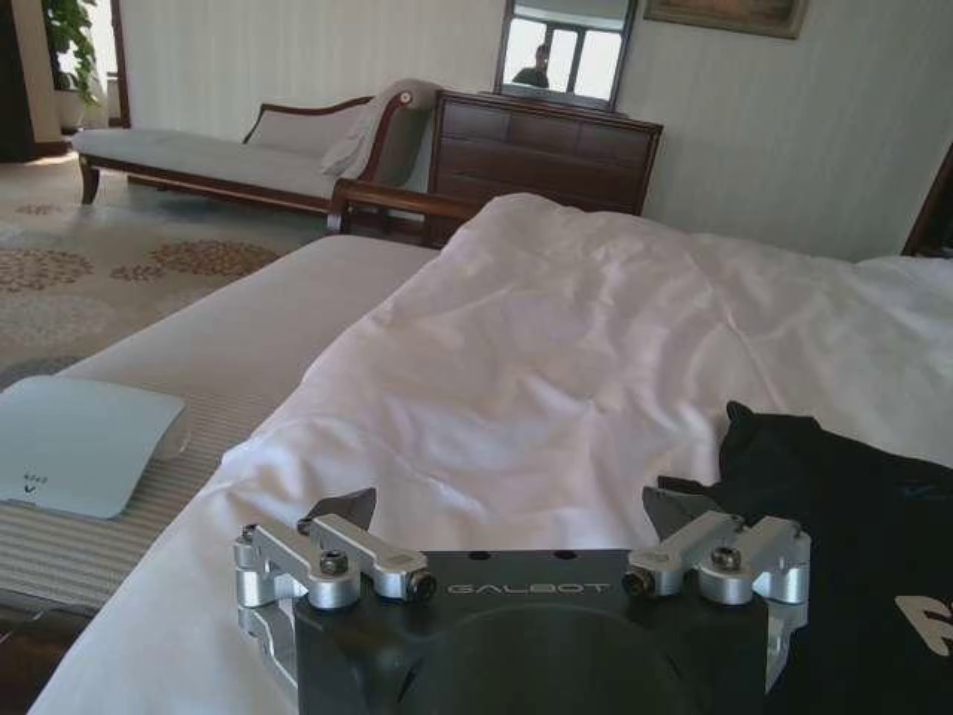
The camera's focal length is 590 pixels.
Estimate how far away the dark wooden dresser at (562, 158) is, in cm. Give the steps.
True size ≈ 112.2 cm
Opposite edges: (433, 140), (650, 171)
Size in the image = √((650 − 433)² + (171 − 140)²) = 219 px
Distance from the camera = focal length × true size ÷ size in the image = 590 × 112.2 ÷ 219 = 302.3 cm
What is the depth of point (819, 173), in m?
3.239
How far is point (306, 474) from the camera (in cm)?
37.8
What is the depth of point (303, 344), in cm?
101.6
